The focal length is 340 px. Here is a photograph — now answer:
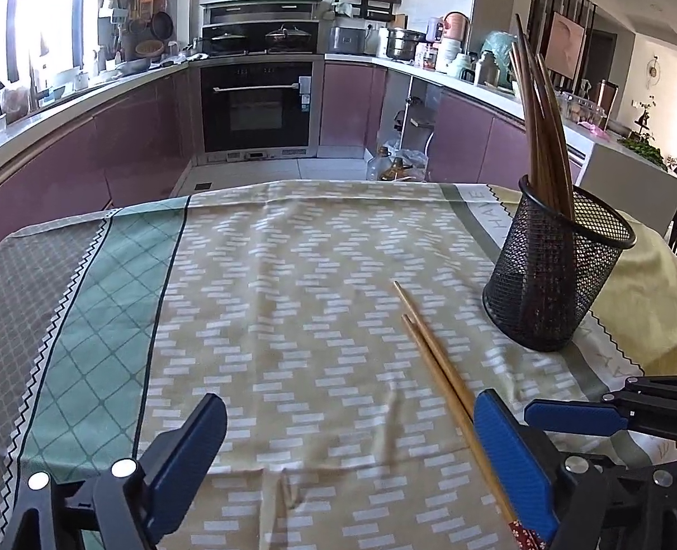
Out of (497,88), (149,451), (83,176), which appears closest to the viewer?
(149,451)

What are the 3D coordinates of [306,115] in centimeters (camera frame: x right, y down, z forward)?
(-22.4, -110.3, 220.0)

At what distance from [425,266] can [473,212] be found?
0.128 m

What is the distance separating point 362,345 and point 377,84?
2.274 m

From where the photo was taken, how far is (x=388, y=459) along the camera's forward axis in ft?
0.477

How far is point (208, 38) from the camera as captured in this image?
1.904 metres

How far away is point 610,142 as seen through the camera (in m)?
0.662

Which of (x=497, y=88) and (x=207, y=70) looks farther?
(x=207, y=70)

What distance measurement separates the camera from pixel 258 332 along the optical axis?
20.1 cm

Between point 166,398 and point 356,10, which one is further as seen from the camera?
point 356,10

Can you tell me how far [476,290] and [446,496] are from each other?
6.33 inches

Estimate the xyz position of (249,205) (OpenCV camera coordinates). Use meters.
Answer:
(-0.084, -0.066, 0.314)

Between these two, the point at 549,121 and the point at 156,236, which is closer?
the point at 549,121

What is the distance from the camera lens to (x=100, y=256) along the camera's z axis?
248 millimetres

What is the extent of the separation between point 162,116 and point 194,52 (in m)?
0.842

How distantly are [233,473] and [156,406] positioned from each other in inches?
2.27

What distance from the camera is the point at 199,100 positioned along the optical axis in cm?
192.4

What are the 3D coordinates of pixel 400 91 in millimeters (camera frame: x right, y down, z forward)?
(334, -1029, 1704)

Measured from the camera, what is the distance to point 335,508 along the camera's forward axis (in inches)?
4.91

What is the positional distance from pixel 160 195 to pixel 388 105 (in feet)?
4.539

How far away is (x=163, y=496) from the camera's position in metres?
0.060

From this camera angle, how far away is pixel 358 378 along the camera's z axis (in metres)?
0.182

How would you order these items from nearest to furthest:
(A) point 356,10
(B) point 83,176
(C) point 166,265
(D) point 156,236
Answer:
(C) point 166,265 → (D) point 156,236 → (B) point 83,176 → (A) point 356,10
